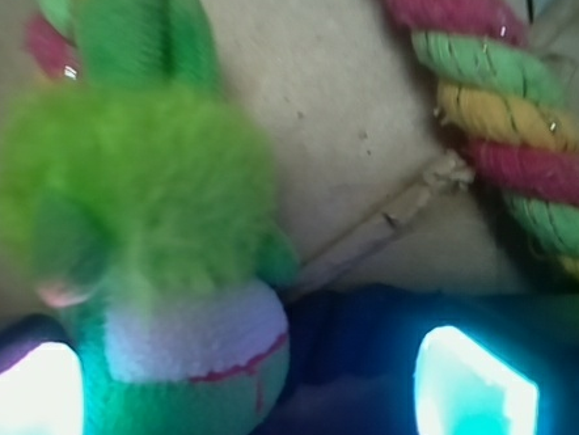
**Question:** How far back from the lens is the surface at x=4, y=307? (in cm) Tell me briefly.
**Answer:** Relative to the camera, the surface at x=4, y=307 sits at a depth of 9.7 cm.

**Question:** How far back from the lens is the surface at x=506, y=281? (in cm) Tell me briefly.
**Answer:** Relative to the camera, the surface at x=506, y=281 sits at a depth of 9.6 cm.

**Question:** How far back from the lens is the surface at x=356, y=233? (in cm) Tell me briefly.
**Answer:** Relative to the camera, the surface at x=356, y=233 sits at a depth of 9.2 cm.

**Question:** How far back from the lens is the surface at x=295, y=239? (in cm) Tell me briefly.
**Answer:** Relative to the camera, the surface at x=295, y=239 sits at a depth of 9.4 cm.

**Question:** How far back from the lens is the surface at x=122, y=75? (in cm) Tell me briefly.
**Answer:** Relative to the camera, the surface at x=122, y=75 sits at a depth of 6.6 cm.

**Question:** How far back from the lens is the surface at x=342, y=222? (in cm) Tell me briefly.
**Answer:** Relative to the camera, the surface at x=342, y=222 sits at a depth of 9.3 cm.

